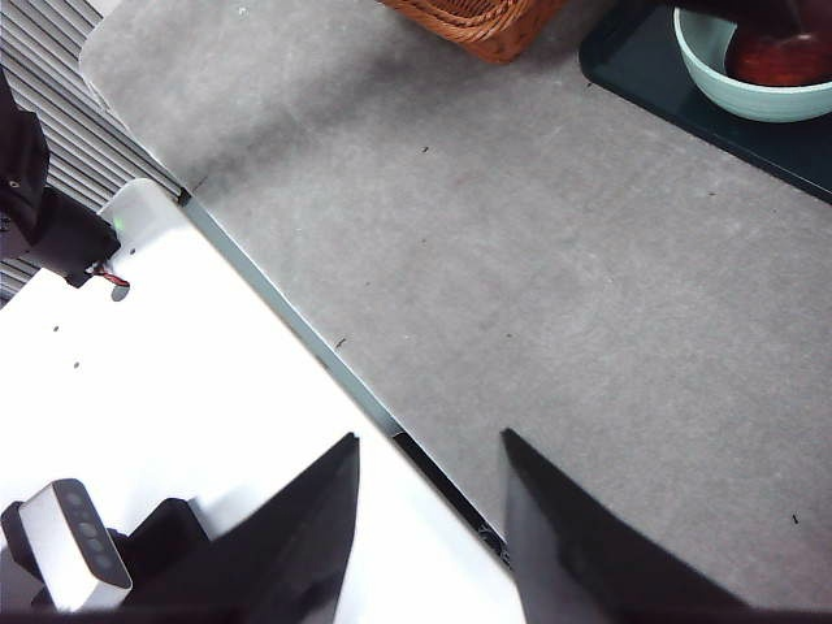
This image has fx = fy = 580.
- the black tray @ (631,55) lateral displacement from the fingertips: right: 0.138 m
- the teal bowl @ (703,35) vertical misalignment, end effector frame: up: 0.098 m
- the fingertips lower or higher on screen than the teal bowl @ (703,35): lower
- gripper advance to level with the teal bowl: 0.285 m
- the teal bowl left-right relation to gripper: right
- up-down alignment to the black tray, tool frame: up: 0.089 m
